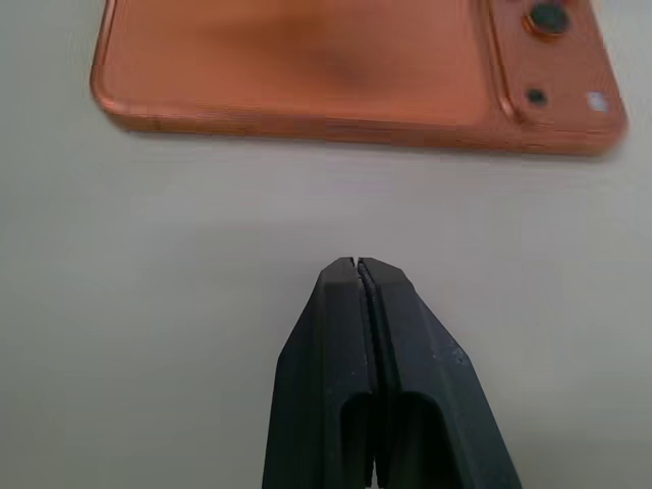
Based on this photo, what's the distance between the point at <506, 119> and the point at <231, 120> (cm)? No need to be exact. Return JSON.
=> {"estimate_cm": 8}
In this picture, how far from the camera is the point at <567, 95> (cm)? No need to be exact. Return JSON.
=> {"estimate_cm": 12}
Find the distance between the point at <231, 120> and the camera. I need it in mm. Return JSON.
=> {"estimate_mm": 110}
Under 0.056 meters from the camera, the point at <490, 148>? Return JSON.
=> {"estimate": false}
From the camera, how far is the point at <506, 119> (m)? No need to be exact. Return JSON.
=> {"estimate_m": 0.12}
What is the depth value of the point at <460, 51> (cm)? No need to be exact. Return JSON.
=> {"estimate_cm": 12}
